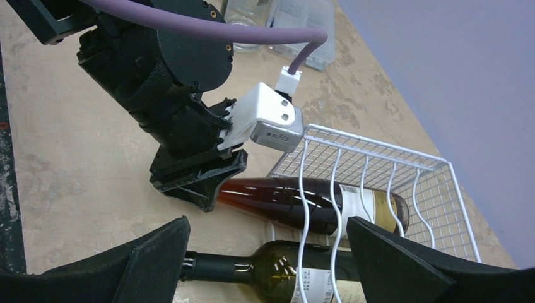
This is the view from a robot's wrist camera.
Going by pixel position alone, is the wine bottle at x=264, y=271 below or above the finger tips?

below

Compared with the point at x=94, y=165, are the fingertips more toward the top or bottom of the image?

bottom

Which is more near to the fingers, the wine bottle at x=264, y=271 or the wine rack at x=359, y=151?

wine bottle

